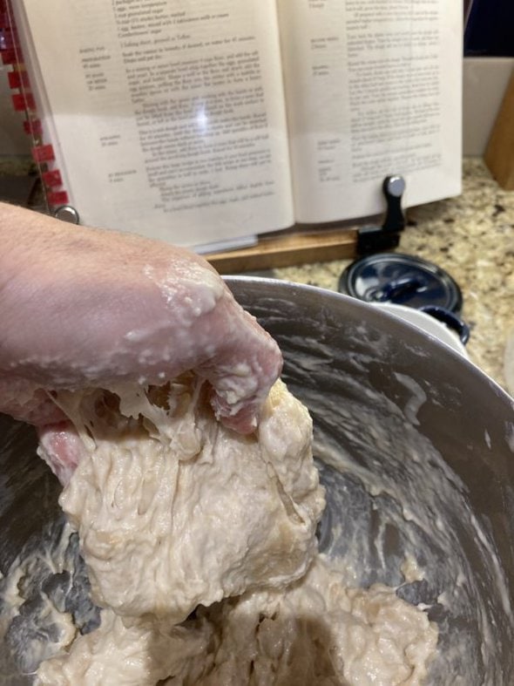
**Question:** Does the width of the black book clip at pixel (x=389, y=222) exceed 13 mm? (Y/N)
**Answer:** Y

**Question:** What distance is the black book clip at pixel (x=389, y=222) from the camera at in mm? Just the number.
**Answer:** 612

